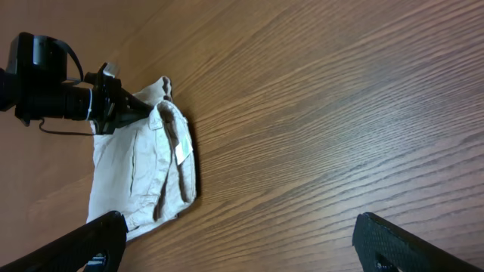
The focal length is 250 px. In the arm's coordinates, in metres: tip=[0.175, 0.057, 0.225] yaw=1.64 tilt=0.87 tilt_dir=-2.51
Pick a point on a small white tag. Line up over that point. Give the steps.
Small white tag: pixel (184, 149)
Where the gripper would land: (348, 211)
Gap right in the picture ≈ -0.266 m
Gap up in the picture ≈ 0.101 m
Picture right, in the arm's axes = (cos(yaw), sin(yaw)) = (cos(1.64), sin(1.64)) = (-0.069, 0.998)
Picture up, in the arm's axes = (-sin(yaw), cos(yaw)) = (-0.998, -0.069)
Move = gap right · picture right + gap up · picture up = -0.266 · (-0.069, 0.998) + 0.101 · (-0.998, -0.069) = (-0.082, -0.272) m
Goal = tip + move = (0.175, 0.057) + (-0.082, -0.272) = (0.093, -0.215) m
Distance to move = √((-0.082)² + (-0.272)²) = 0.284 m
Lined up before the move (within 0.02 m)? 0.284 ≥ 0.02, so no
